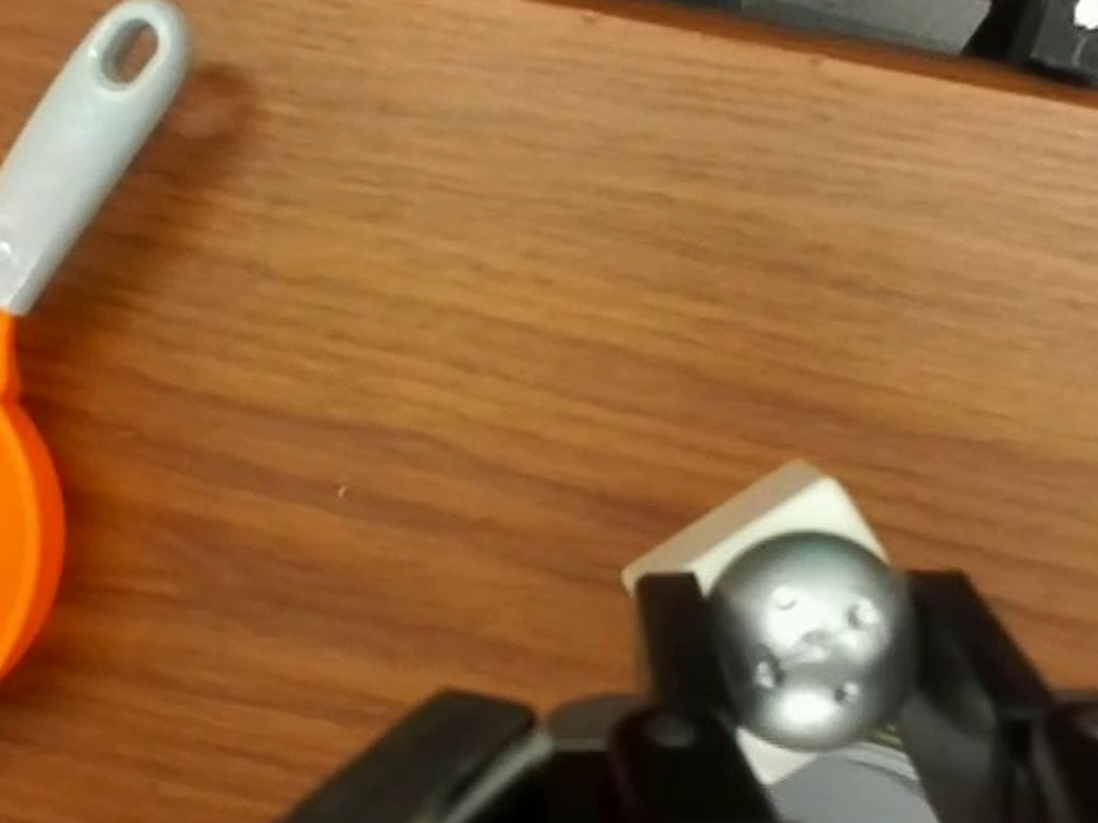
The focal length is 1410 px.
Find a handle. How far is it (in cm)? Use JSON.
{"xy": [97, 114], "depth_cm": 25.7}
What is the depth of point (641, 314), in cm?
27.9
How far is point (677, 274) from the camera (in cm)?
27.7
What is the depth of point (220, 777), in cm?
29.8
